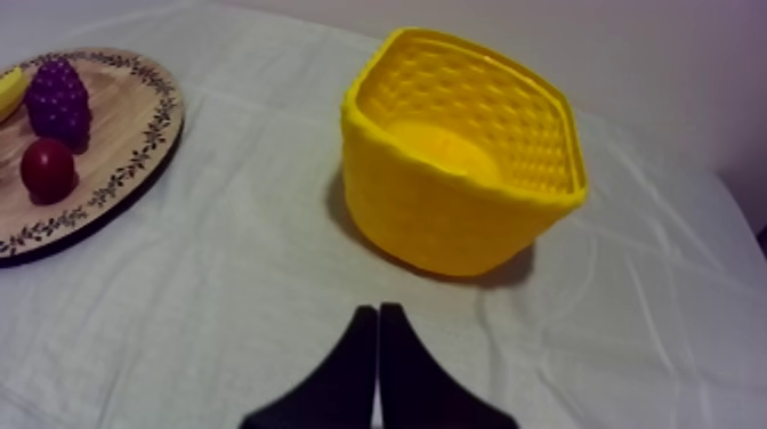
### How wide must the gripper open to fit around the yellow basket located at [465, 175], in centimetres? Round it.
16 cm

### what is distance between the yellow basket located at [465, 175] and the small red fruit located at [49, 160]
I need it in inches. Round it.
12 in

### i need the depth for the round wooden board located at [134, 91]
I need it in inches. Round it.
15 in

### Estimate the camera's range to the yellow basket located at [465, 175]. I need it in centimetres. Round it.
25 cm

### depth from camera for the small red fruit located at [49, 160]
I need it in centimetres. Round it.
25 cm

